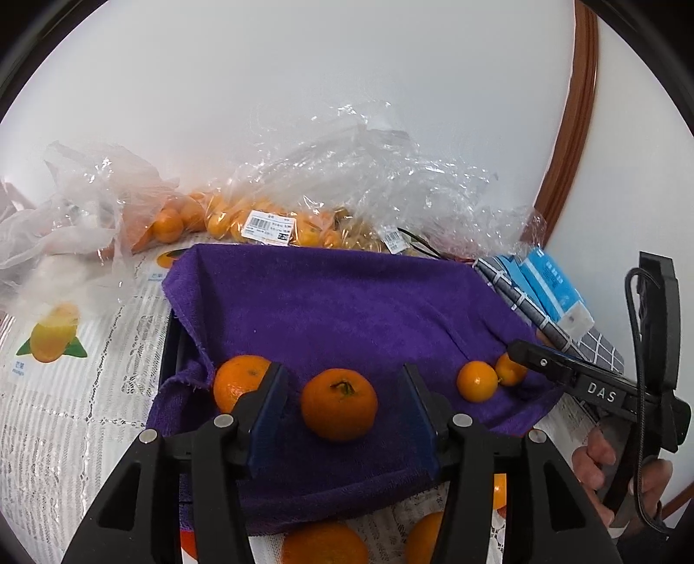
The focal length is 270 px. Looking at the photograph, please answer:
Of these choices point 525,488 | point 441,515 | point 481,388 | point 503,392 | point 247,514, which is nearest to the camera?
point 525,488

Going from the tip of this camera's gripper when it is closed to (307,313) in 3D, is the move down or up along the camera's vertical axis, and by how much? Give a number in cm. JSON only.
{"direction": "up", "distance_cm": 2.4}

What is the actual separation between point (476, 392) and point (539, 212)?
0.61 metres

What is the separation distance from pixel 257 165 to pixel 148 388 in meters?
0.30

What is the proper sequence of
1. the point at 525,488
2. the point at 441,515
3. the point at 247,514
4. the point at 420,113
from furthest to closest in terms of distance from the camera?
the point at 420,113 > the point at 441,515 > the point at 247,514 > the point at 525,488

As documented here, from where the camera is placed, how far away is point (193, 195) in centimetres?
29.4

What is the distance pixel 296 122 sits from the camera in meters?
0.31

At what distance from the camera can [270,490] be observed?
110 millimetres

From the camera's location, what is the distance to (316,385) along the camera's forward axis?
13.7 centimetres

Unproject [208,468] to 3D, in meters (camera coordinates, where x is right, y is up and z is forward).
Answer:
(-0.035, -0.043, 0.053)

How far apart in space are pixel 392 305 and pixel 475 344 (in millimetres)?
97

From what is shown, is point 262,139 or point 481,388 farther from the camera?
point 262,139

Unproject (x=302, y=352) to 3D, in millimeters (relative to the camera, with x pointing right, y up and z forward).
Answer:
(-29, -38, 191)

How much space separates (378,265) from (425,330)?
8.4 centimetres

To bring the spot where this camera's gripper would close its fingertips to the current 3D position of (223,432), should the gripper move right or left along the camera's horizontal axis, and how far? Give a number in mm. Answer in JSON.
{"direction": "left", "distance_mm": 35}

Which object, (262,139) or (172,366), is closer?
(172,366)

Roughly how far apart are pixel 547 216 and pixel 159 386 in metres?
0.79

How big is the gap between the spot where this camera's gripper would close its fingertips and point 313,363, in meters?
0.06

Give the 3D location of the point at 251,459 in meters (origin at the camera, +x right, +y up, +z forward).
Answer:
(-0.026, -0.046, 0.064)

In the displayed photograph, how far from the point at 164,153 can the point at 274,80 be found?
184 millimetres

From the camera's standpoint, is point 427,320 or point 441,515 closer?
point 441,515

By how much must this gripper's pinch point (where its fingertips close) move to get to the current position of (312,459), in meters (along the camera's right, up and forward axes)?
(-0.017, -0.054, 0.000)

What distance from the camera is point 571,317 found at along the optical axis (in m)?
0.28

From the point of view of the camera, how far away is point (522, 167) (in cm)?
45.4

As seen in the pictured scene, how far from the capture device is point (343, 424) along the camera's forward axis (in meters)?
0.13

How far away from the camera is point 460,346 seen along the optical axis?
0.24 metres

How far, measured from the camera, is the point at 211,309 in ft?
0.62
